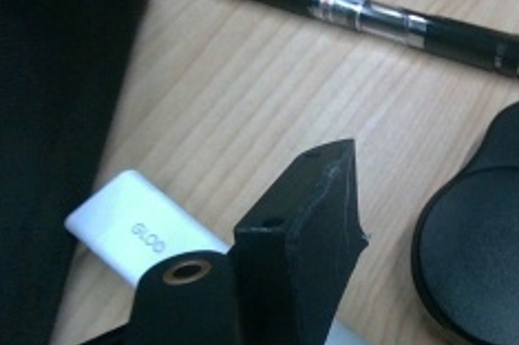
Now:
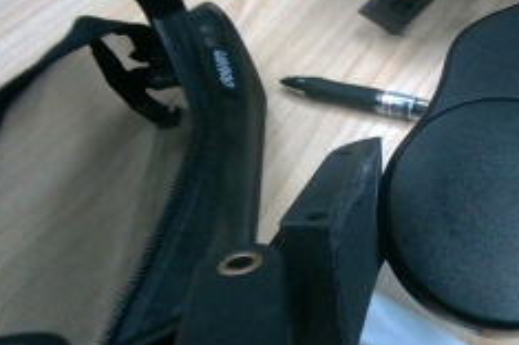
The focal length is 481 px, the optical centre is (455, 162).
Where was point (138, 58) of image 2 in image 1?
out of view
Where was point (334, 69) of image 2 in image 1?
out of view
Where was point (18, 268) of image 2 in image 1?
out of view
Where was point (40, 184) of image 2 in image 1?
out of view
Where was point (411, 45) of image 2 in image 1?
out of view
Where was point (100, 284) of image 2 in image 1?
out of view
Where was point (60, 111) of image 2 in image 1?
out of view
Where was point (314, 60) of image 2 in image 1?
out of view
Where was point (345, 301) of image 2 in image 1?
on the gripper
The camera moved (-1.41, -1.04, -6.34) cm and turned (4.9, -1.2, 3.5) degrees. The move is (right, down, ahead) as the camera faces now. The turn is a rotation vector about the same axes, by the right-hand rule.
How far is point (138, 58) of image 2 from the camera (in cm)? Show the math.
Match in image 1: out of view, so can't triangulate
Depth by eye ≈ 21.1 cm
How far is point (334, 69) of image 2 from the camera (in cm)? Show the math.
Match in image 1: out of view, so can't triangulate
Depth by eye ≈ 26.0 cm
